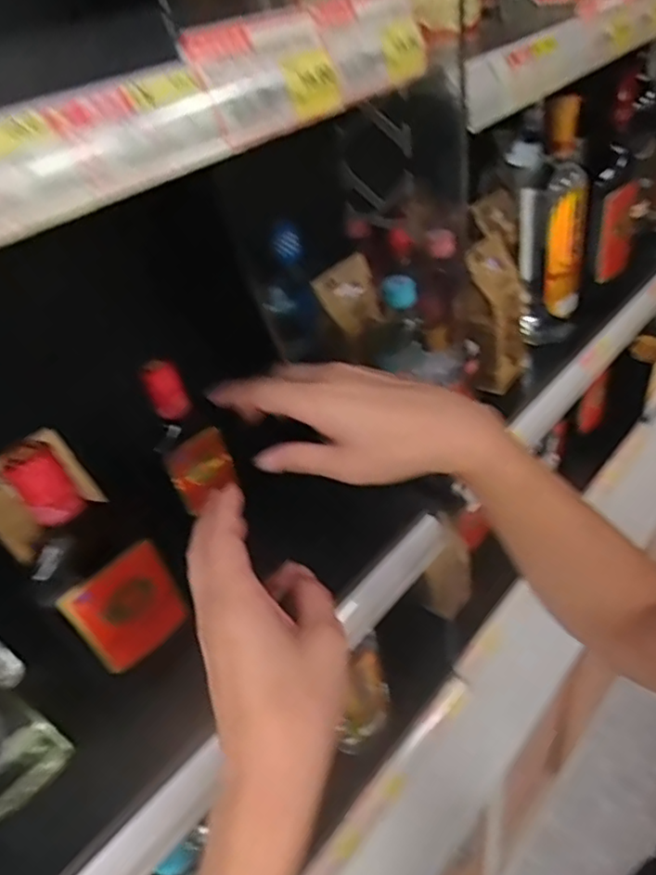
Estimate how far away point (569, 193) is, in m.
0.619
